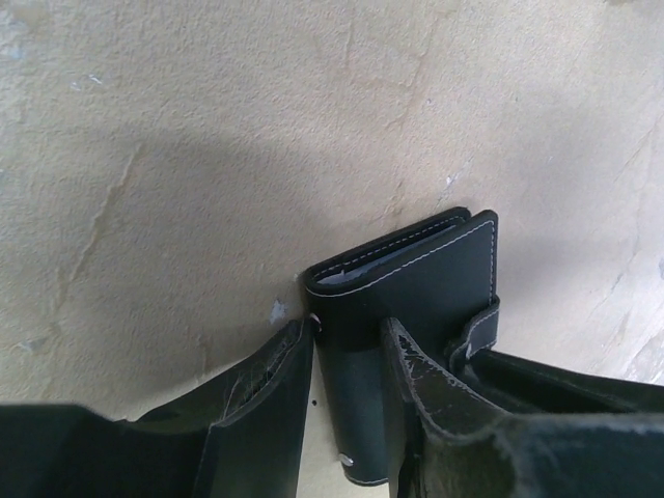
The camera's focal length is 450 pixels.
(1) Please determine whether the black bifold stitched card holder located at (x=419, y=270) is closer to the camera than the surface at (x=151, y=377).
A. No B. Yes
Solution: A
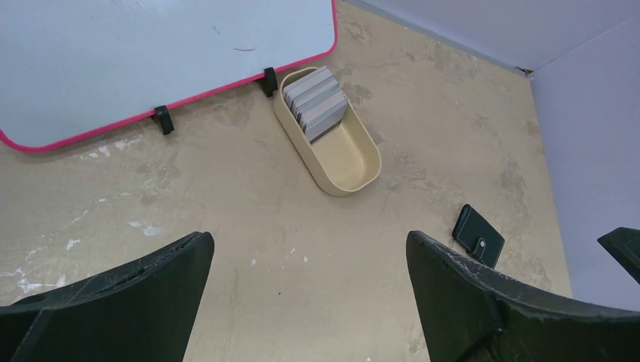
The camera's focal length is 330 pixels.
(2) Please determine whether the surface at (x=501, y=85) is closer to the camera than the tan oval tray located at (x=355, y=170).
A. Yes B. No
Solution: B
